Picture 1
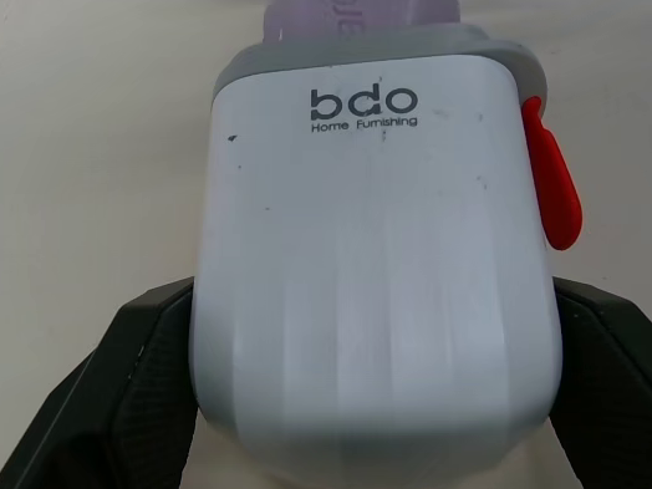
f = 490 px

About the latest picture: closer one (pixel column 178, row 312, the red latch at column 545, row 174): Pixel column 178, row 312.
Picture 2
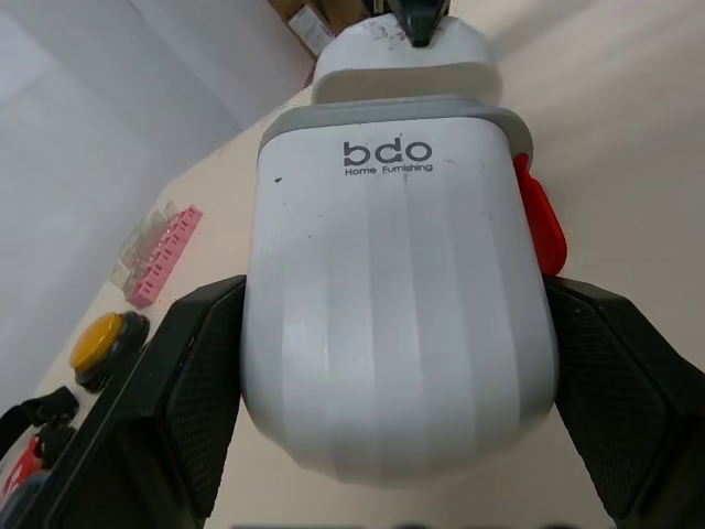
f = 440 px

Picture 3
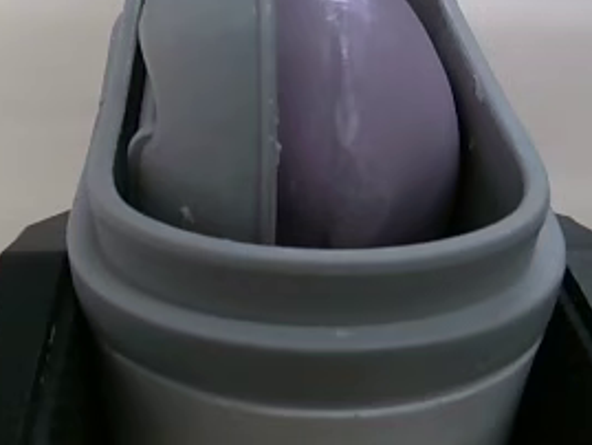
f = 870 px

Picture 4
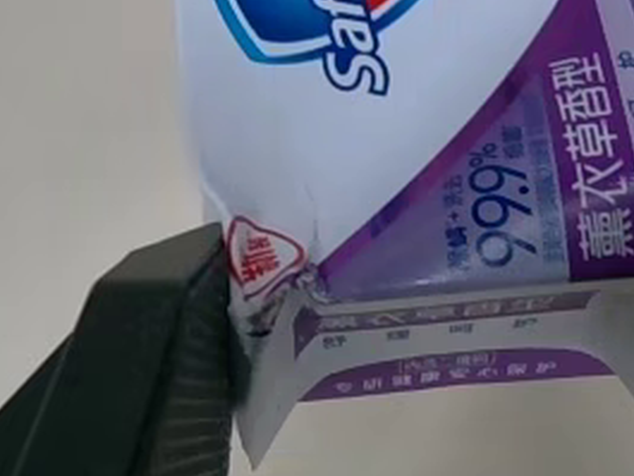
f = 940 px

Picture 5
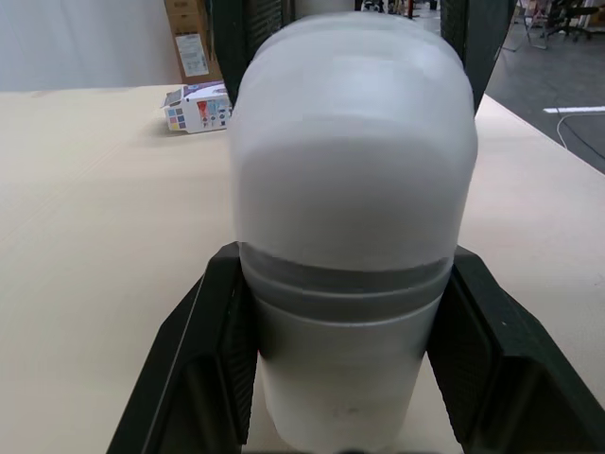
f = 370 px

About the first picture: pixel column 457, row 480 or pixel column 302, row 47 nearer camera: Pixel column 457, row 480.
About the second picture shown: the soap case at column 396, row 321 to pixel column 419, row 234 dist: 0.018 meters.
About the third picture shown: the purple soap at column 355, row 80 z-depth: 0.071 meters.
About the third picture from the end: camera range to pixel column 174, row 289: 0.064 meters.
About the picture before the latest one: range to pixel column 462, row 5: 0.091 meters.
